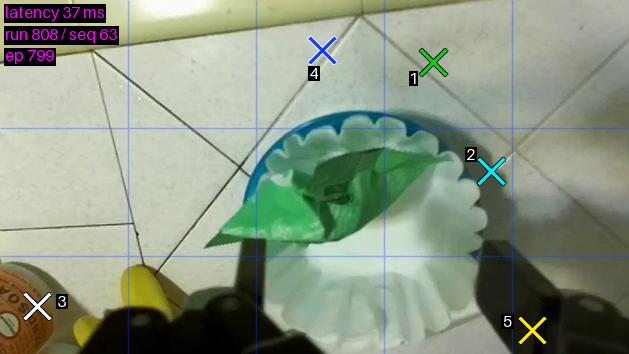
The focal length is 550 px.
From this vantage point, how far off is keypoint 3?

Its depth is about 0.348m.

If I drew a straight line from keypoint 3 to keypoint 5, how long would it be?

I'd say 0.324m.

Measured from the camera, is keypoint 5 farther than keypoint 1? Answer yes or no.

No.

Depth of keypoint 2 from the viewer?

That's 0.315m.

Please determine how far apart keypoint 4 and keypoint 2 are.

0.116m

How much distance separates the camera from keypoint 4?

0.300m.

